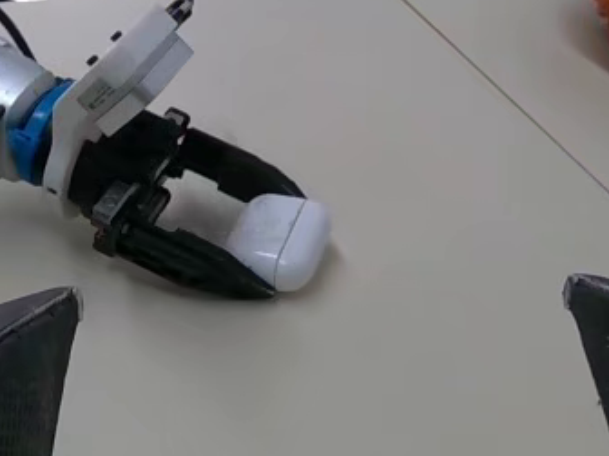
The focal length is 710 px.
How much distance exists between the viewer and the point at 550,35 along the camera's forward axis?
57.4 cm

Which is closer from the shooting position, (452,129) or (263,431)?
(263,431)

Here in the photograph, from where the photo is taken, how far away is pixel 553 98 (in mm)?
493

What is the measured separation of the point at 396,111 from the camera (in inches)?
19.02

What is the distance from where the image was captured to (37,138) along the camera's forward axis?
32.6 cm

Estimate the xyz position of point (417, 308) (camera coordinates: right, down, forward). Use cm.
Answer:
(5.3, 3.8, 33.1)

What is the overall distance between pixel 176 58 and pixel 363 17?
13.56 inches

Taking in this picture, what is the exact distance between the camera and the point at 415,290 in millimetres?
341

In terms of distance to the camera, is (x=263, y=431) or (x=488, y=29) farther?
(x=488, y=29)

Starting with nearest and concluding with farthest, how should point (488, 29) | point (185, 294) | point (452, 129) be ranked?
point (185, 294)
point (452, 129)
point (488, 29)

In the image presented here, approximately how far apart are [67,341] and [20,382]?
0.060 ft

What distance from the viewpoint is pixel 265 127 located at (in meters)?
0.466

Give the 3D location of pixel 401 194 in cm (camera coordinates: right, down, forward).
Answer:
(5.5, -1.9, 40.3)

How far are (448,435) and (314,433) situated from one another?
5.3cm

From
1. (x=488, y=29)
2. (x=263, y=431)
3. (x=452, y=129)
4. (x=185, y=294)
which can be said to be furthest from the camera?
(x=488, y=29)

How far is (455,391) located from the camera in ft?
0.965

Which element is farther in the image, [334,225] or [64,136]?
[334,225]

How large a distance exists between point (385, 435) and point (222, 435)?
0.065 m

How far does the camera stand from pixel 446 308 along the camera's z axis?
33.1 cm

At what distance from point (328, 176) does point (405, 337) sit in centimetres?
13.2

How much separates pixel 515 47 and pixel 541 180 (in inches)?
7.29

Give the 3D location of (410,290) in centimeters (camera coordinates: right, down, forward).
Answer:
(5.1, 3.0, 34.1)

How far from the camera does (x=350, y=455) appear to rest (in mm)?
272
